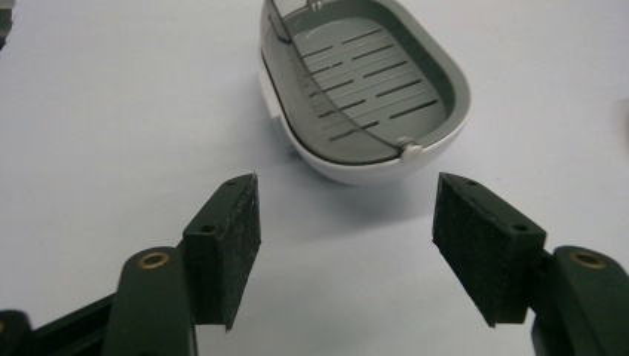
What depth does the camera see pixel <444, 83> at?
Approximately 15.1 centimetres.

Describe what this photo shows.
A grey and white rounded container that looks like a soap dish sits on a plain white surface, with a clear cover over part of it. Two dark gripper fingers reach in from the bottom corners, with nothing held between them.

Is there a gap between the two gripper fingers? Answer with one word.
Yes

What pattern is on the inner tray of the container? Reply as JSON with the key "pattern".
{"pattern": "rows of narrow parallel slots"}

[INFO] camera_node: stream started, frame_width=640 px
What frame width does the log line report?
640 px

I'd like the distance from the camera to the soap dish seen at <367, 89>.
Approximately 17.0 centimetres.

